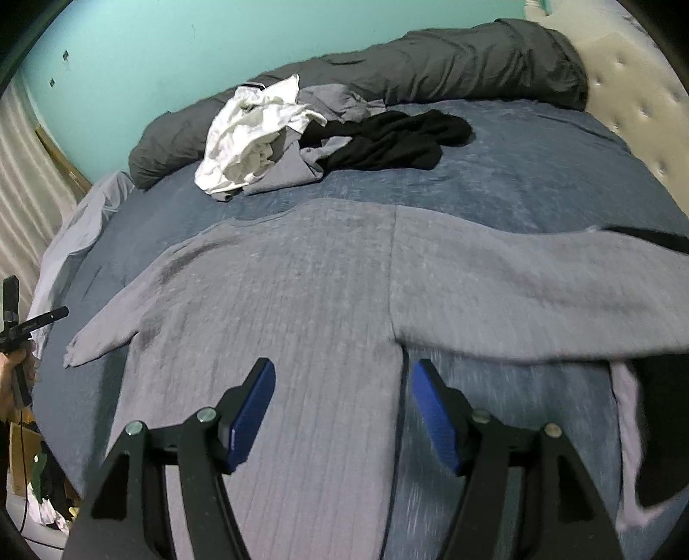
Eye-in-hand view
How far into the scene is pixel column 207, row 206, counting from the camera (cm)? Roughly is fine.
57 centimetres.
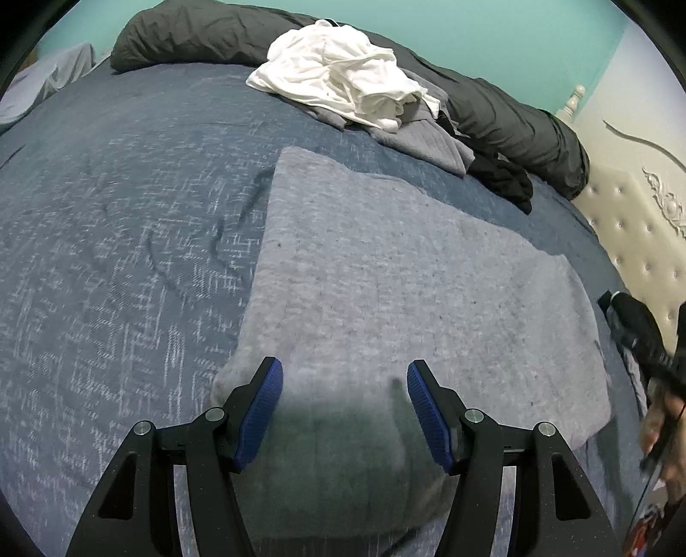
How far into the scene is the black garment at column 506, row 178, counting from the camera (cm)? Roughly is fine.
47 centimetres.
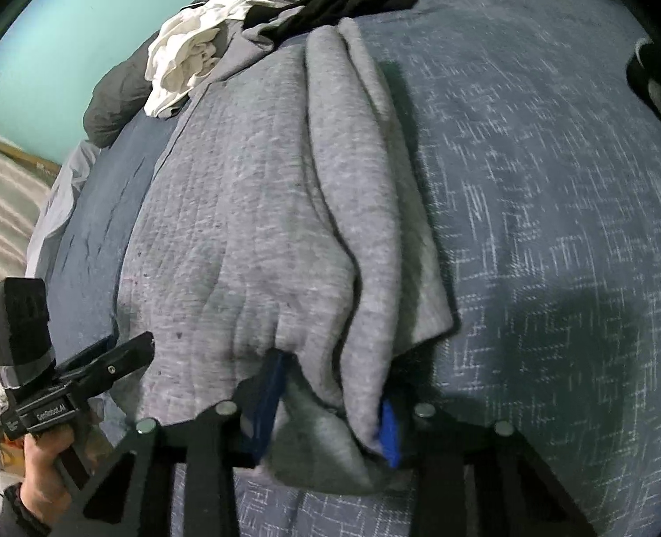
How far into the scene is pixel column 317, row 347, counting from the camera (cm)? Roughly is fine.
10 centimetres.
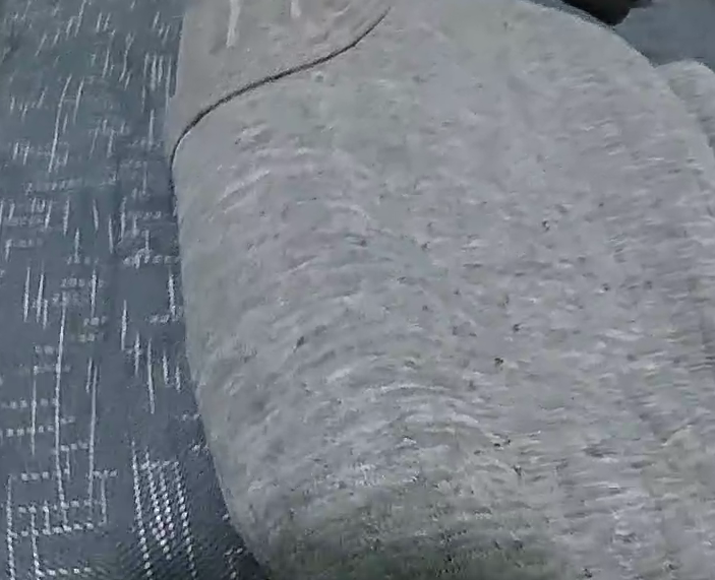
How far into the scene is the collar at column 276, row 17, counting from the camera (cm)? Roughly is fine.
17 centimetres.
